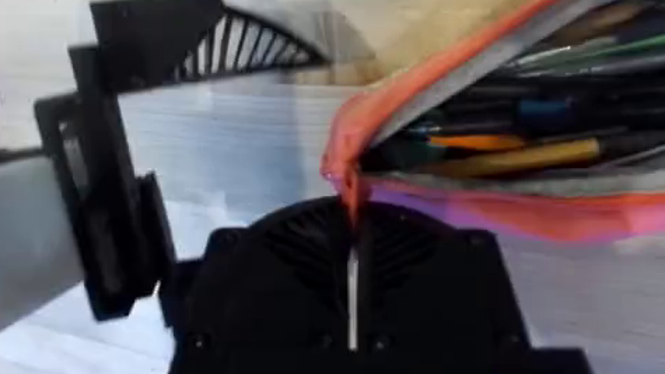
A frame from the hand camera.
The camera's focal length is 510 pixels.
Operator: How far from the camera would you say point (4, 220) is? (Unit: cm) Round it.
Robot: 18 cm
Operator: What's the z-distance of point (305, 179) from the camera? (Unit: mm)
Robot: 343 mm
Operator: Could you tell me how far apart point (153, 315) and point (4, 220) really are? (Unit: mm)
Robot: 263 mm
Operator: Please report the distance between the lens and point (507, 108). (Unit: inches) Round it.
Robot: 9 in
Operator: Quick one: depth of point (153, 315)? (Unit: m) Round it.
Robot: 0.42 m
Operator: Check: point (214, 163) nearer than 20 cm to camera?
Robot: no
